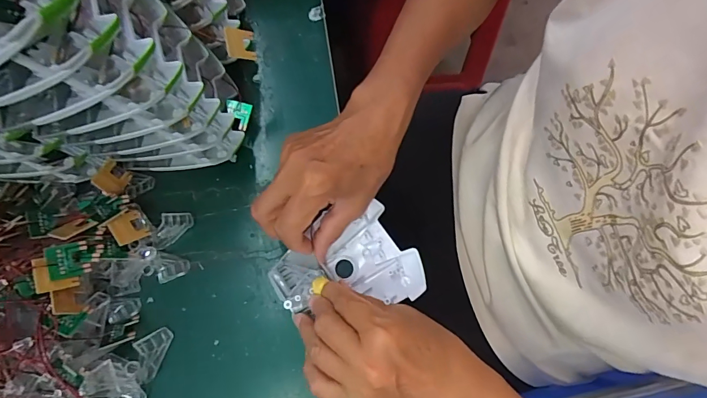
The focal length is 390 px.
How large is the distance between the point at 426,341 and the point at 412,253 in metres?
0.083

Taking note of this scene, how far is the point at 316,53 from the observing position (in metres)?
0.408

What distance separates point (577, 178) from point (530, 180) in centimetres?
5.5

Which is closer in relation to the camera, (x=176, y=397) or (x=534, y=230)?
(x=176, y=397)

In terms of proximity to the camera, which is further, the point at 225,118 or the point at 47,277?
the point at 225,118

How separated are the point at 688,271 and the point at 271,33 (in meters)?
0.402

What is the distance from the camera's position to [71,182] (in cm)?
33.9

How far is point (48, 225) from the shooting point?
0.301m

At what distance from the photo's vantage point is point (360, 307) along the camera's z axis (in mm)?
262

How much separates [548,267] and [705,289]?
5.72 inches

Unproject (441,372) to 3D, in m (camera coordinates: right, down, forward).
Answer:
(0.055, 0.109, 0.244)

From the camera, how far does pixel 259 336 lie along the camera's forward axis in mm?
319

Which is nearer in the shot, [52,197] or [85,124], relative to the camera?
[85,124]

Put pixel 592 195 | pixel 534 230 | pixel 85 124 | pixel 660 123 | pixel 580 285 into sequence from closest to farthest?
pixel 660 123
pixel 85 124
pixel 592 195
pixel 580 285
pixel 534 230

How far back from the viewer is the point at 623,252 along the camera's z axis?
262 mm

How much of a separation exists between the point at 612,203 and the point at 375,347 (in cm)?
19.2

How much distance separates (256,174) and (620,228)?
0.954 feet

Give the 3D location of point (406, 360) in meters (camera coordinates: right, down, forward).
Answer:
(0.032, 0.099, 0.238)

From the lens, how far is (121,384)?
289 mm

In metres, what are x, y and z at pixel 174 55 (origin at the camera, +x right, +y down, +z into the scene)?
(-0.137, -0.110, 0.300)

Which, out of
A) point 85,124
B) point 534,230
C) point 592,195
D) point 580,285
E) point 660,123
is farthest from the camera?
point 534,230

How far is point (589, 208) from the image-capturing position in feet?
0.969

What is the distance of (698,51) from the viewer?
193mm
